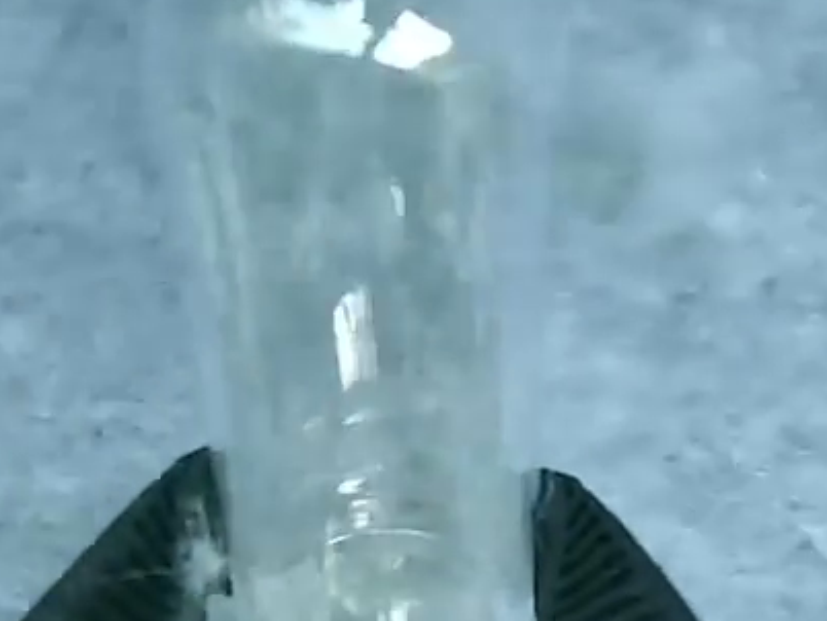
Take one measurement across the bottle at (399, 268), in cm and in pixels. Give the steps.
Actual span ≈ 4.7 cm
Edge pixels: (198, 306), (533, 244)
Span in the image = √((533 - 198)² + (306 - 244)²) = 341 px
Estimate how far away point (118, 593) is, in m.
0.10
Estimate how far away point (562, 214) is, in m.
0.12
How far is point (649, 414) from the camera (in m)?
0.14
